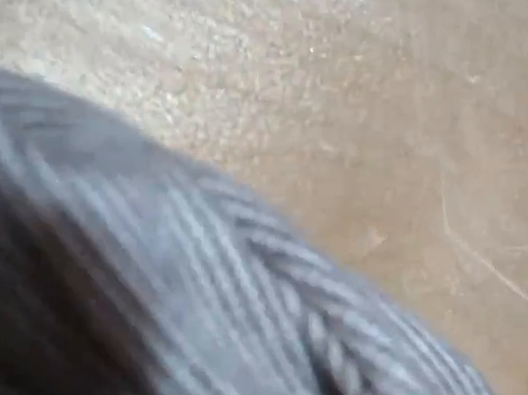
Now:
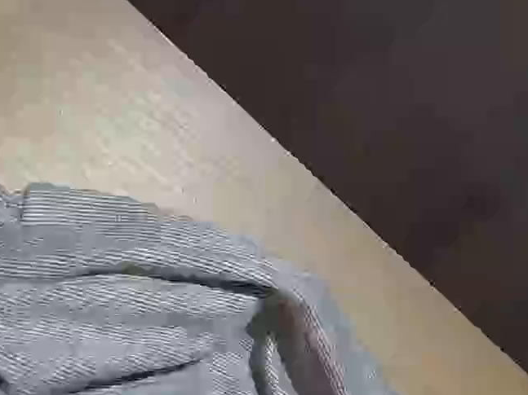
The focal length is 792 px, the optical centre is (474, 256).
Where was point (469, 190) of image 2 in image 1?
out of view
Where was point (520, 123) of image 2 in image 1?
out of view
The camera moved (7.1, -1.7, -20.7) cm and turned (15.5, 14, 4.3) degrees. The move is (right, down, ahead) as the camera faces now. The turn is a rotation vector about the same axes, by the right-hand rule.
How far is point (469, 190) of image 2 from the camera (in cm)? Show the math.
Match in image 1: out of view, so can't triangulate
Estimated depth ≈ 105.6 cm
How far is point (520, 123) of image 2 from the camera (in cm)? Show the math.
Match in image 1: out of view, so can't triangulate
Estimated depth ≈ 98.0 cm
